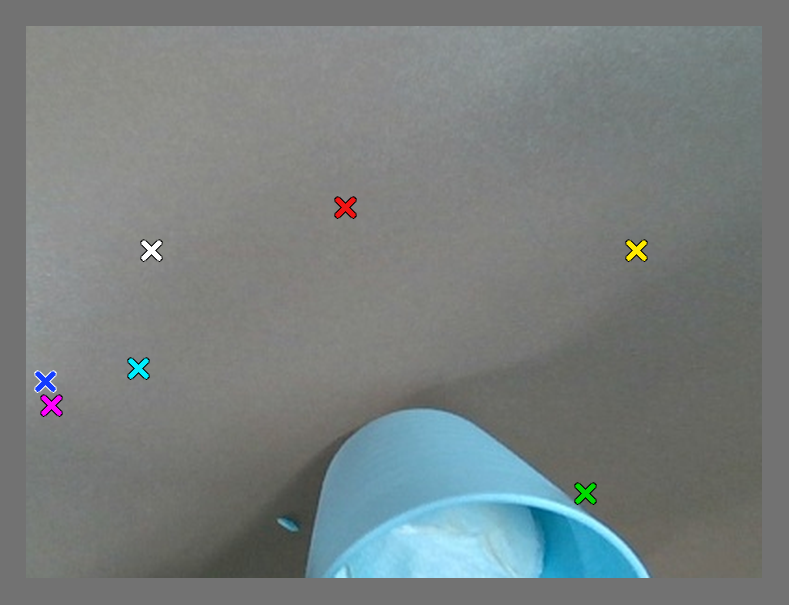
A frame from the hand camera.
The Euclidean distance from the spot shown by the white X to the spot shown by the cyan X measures 37mm.
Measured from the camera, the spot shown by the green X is 230mm away.
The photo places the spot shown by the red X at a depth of 221mm.
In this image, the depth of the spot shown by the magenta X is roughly 224mm.
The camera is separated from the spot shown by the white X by 220mm.
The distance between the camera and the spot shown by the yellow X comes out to 226mm.
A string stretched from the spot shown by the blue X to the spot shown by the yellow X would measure 190mm.
